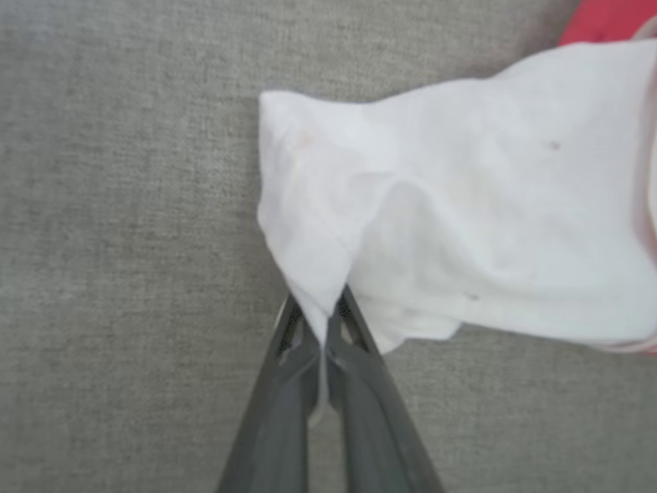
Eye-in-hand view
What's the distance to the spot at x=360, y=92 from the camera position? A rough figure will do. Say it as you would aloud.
Four inches.
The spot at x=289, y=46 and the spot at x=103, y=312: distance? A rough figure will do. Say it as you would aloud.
Three inches.
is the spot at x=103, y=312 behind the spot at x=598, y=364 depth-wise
No.
